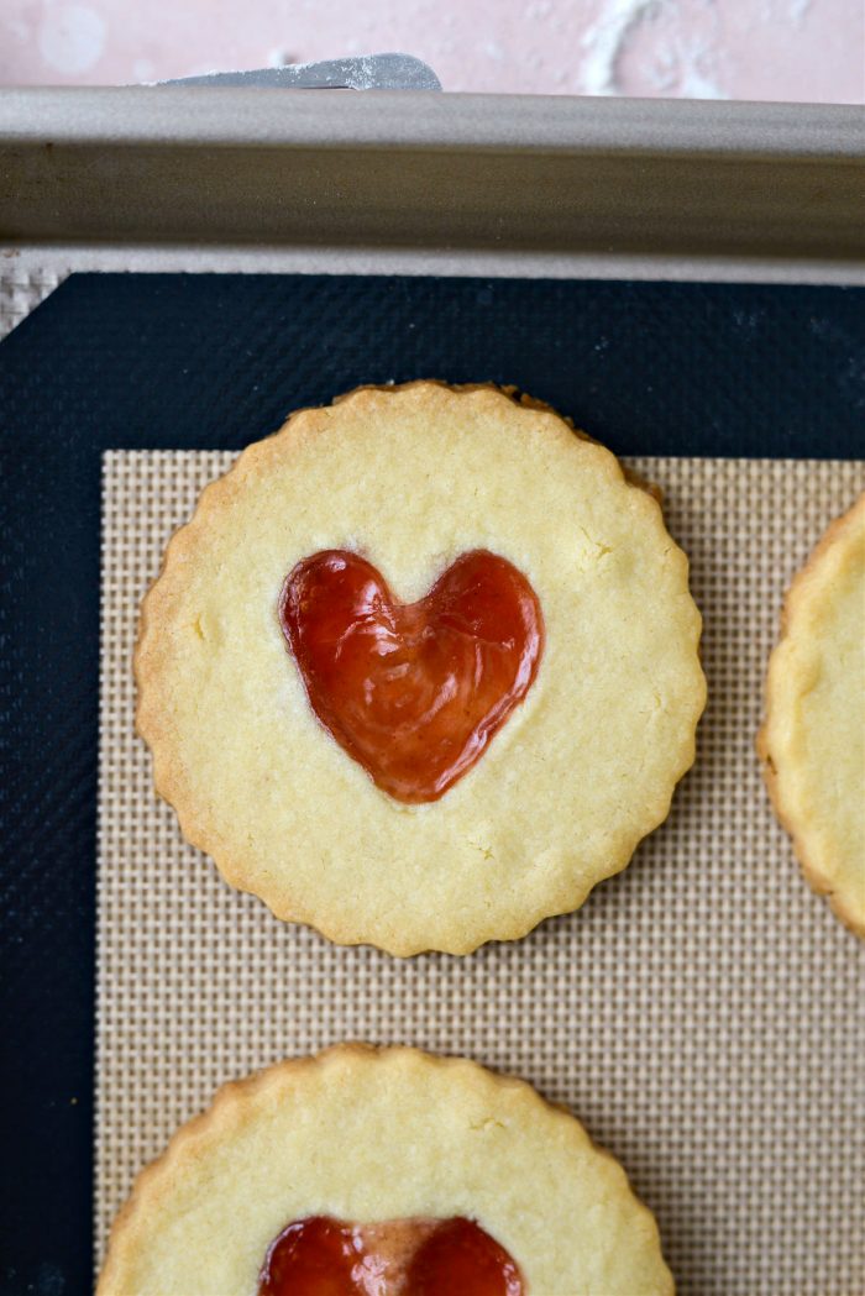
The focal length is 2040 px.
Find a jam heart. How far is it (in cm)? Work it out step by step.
Pixel: (412, 664)
Edge pixels: (282, 625), (525, 692)
Apparent size = sqrt((525 - 282)**2 + (692 - 625)**2) = 252 px
Physical size ~ 3.1 cm
Depth = focal length * physical size / apparent size = 2040 * 3.1 / 252 = 25.1 cm
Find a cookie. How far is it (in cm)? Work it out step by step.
Pixel: (419, 666)
Edge pixels: (240, 888), (602, 449)
Apparent size = sqrt((602 - 240)**2 + (888 - 449)**2) = 569 px
Physical size ~ 7.0 cm
Depth = focal length * physical size / apparent size = 2040 * 7.0 / 569 = 25.1 cm
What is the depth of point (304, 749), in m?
0.248
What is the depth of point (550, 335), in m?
0.260
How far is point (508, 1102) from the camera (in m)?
0.249
